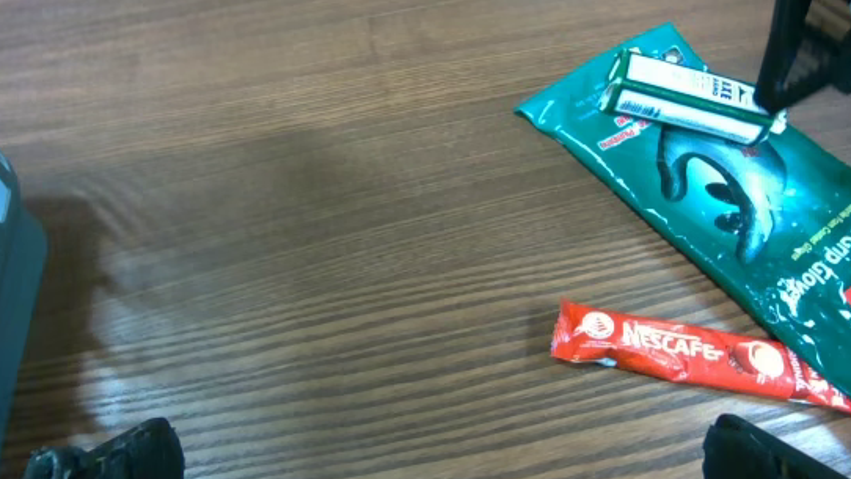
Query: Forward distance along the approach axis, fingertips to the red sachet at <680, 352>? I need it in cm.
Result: The approach depth from the fingertips to the red sachet at <680, 352> is about 13.1 cm.
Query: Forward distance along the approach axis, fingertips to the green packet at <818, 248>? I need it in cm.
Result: The approach depth from the fingertips to the green packet at <818, 248> is about 18.1 cm.
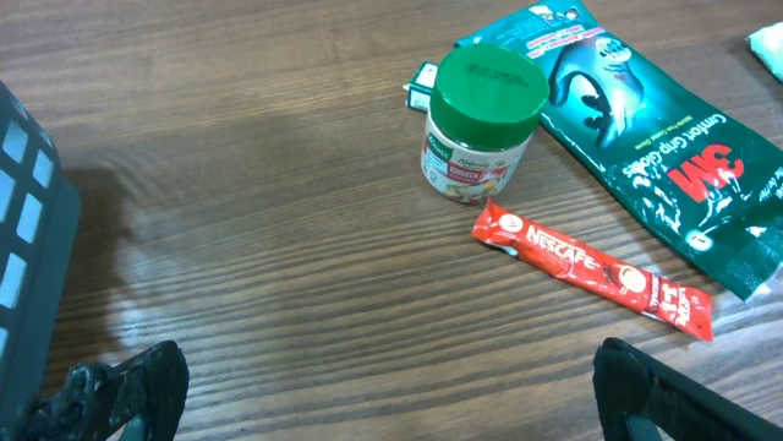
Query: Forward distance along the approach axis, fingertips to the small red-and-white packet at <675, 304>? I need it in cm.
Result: The approach depth from the fingertips to the small red-and-white packet at <675, 304> is about 12.4 cm.
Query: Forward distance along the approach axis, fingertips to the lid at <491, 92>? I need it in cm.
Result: The approach depth from the fingertips to the lid at <491, 92> is about 16.2 cm.
